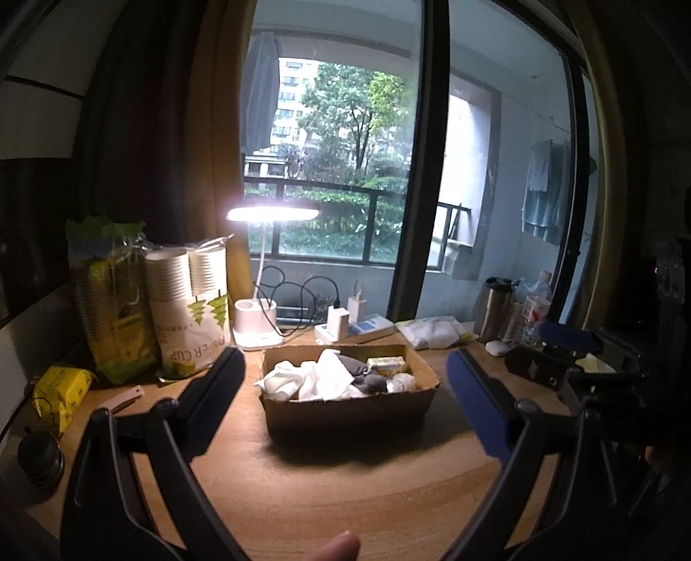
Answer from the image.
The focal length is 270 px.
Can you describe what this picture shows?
A wooden desk by a window holds a box of mixed items, a lamp, packs of cups and other clutter, with dark gripper arms in the foreground.

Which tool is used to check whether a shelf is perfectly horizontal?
A spirit level

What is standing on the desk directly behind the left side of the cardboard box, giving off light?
A desk lamp

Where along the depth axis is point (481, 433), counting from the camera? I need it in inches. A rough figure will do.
around 3 in

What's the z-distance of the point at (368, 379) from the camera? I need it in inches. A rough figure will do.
around 13 in

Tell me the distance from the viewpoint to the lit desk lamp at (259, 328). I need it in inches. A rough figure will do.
around 21 in

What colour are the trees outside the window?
Green

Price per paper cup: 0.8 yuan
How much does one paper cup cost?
0.8 yuan

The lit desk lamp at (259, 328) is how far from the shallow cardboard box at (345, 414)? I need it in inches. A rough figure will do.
around 11 in

